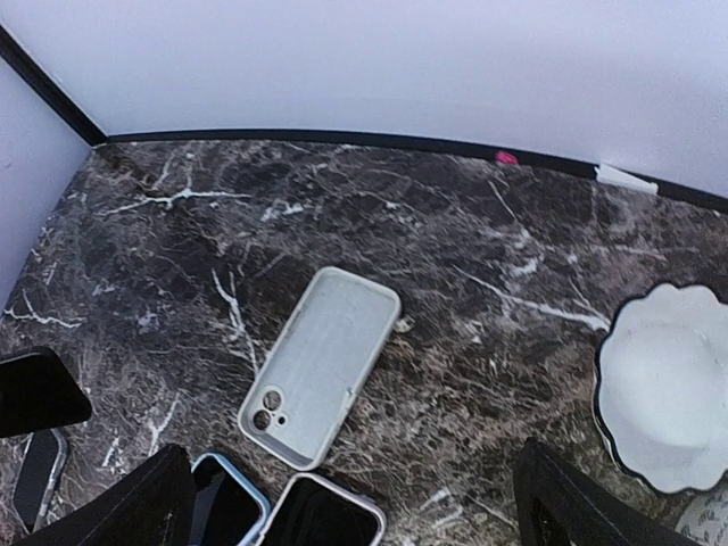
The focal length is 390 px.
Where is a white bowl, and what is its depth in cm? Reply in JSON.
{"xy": [661, 414], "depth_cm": 19.4}
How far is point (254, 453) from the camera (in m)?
0.275
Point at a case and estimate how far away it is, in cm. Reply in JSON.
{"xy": [302, 395], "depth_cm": 28.2}
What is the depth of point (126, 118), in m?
0.556
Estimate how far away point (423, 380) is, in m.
0.266
